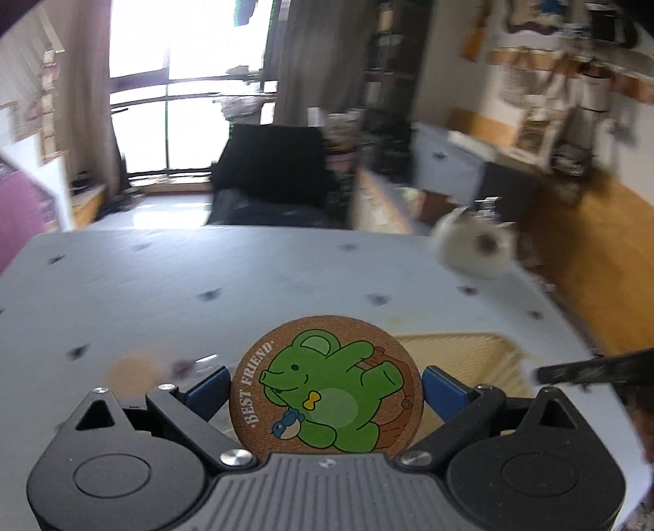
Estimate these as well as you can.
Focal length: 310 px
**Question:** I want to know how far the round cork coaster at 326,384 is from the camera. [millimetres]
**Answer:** 124 mm

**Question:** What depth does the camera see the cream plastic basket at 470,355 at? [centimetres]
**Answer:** 30.2 cm

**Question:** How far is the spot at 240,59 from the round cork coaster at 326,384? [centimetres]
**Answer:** 270.2 cm

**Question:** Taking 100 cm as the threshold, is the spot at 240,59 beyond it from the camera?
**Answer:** yes

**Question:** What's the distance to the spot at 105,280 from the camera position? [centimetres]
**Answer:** 40.3 cm

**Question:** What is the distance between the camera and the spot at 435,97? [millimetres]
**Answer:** 1631 mm

